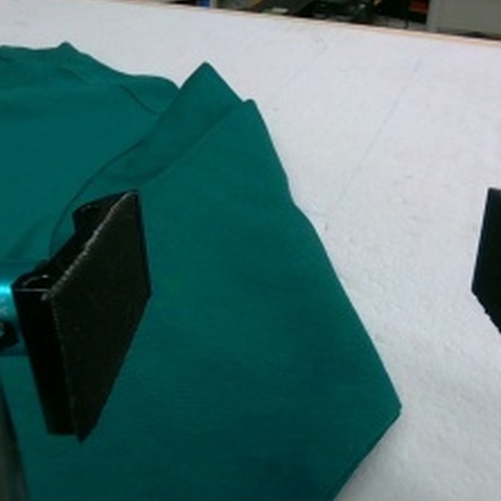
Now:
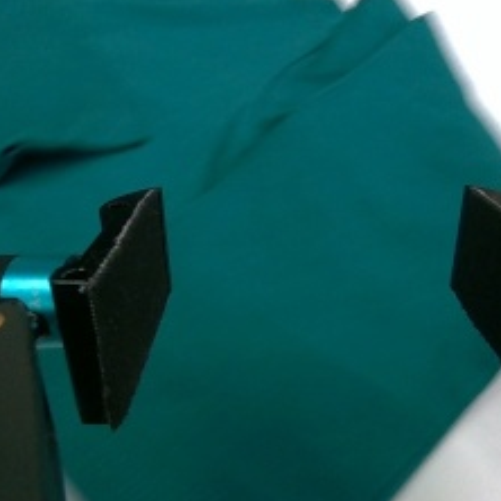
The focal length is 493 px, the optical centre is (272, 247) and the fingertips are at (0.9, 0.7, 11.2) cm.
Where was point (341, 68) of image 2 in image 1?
[161, 164]
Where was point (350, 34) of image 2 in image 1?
[170, 128]
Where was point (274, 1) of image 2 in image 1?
[104, 90]
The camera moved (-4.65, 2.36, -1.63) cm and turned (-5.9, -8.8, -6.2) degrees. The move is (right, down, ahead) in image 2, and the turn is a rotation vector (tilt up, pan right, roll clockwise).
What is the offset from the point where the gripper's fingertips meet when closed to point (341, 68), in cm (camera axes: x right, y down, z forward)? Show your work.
Same point in image 1: (161, 164)
Lens distortion: small
Corrected for the turn = (161, 164) rotated by (5.9, 8.8, 6.2) degrees = (249, 105)
Shift in x = 249 − 341 = -92 px
Pixels from centre = 249 − 272 = -23 px
Depth = (focal length × move right − pixels from centre × move ahead) ÷ shift = (493 × (-4.65) − (-23) × (-1.63)) ÷ (-92) = (-2292.45 − 37.49) ÷ (-92) = -2329.94 ÷ (-92) = 25.3 cm
Right of the camera = (x − centre x) × depth ÷ focal length = (341 − 272) × 25.3 ÷ 493 = 3.5 cm
Down from the camera = (y − centre y) × depth ÷ focal length = (68 − 247) × 25.3 ÷ 493 = -9.2 cm
Offset = (right, down, depth) − fingertips = (3.5, -9.2, 25.3) − (0.9, 0.7, 11.2) = (2.6, -9.9, 14.1) cm
Between the fingers? no
